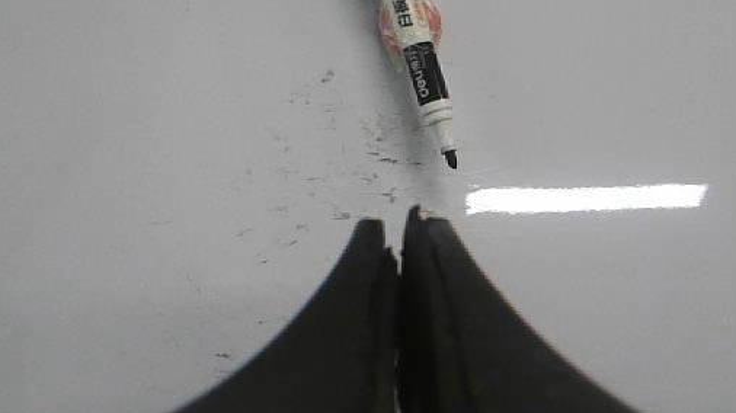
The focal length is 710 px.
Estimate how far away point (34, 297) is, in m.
0.331
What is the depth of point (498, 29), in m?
0.350
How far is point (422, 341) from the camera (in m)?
0.096
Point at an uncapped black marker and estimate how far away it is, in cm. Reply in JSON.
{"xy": [406, 23], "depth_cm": 32.4}
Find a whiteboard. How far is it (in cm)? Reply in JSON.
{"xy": [117, 9], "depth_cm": 35.6}
